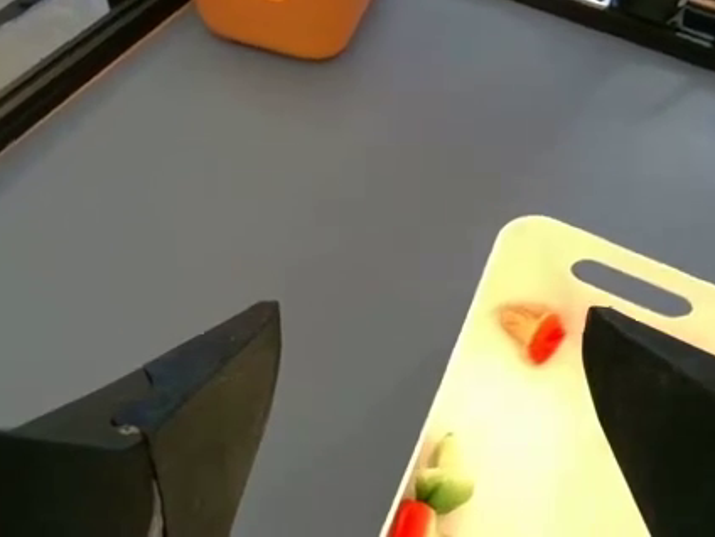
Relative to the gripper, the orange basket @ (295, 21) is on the left.
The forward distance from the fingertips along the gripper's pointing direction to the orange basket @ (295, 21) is 13.0 inches.
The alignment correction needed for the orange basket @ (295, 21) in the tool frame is 2.6 inches left and 2.7 inches up.
